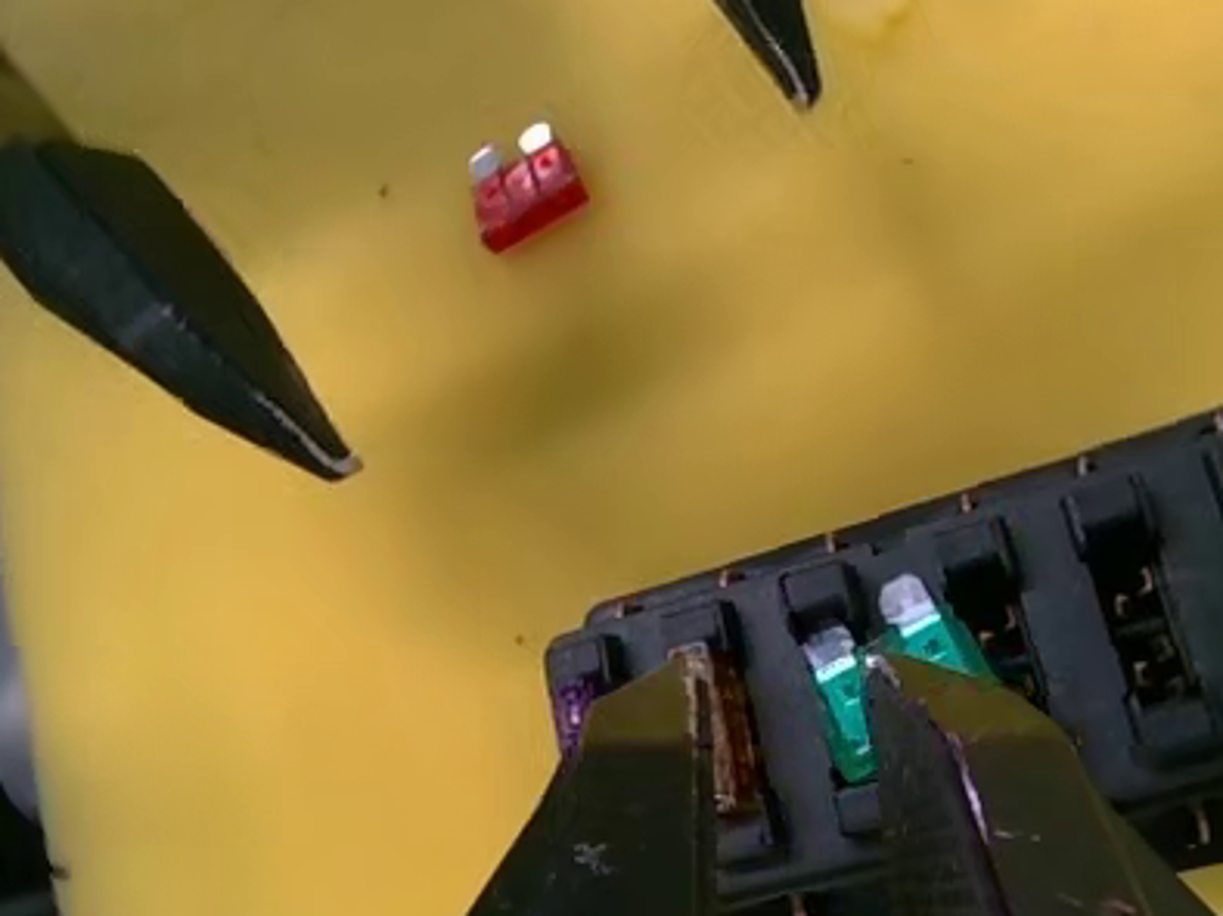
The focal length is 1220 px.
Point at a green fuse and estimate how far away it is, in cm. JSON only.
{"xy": [836, 656], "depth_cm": 13.6}
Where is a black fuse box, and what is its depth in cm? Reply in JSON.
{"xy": [1171, 588], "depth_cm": 12.3}
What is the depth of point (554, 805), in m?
0.077
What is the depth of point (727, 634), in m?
0.139
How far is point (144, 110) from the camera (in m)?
0.226
